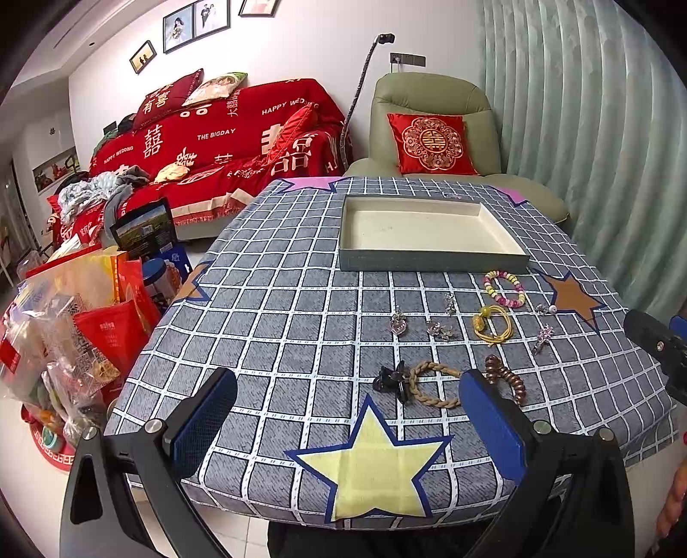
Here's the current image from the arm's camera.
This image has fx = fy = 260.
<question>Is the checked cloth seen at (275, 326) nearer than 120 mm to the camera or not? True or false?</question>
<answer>false</answer>
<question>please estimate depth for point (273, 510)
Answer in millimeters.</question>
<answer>148</answer>
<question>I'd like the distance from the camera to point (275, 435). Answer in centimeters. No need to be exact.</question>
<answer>19</answer>
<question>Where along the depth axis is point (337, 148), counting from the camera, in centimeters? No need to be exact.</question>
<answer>112</answer>
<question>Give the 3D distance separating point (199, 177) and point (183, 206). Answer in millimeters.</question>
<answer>195</answer>
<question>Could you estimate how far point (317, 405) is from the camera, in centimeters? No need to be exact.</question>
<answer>22</answer>
